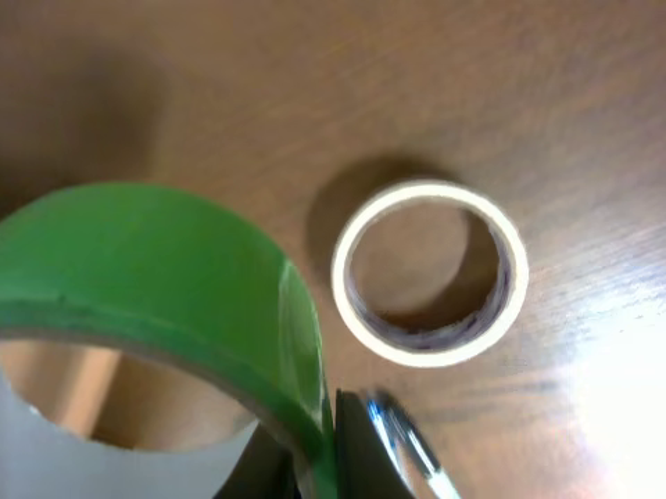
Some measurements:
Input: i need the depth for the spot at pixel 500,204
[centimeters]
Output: 23 cm.
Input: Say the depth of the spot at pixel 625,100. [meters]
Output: 0.21 m.
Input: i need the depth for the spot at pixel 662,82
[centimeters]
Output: 21 cm.
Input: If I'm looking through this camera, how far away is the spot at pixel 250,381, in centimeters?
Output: 7 cm.
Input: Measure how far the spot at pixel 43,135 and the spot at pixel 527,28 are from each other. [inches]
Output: 10 in.
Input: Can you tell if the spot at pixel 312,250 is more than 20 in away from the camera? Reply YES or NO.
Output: NO.
